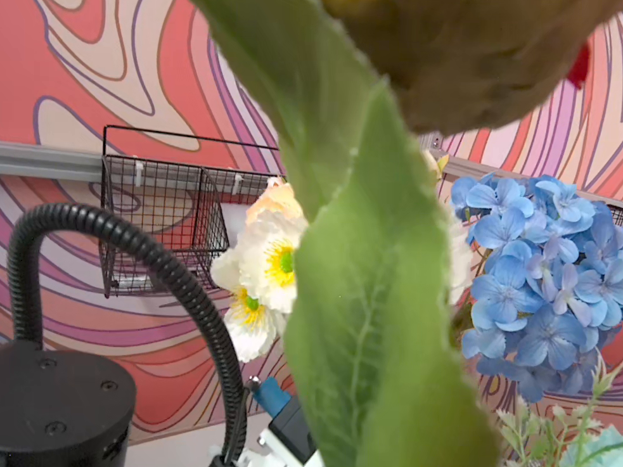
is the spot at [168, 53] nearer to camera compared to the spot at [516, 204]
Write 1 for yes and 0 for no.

0

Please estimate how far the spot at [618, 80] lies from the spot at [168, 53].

61.1 centimeters

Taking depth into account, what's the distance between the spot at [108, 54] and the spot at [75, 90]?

5.7 centimeters

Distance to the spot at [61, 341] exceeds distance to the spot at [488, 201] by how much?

33.6 centimeters

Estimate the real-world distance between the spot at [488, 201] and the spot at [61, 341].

60.3 centimeters

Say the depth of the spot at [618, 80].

54.5 centimeters

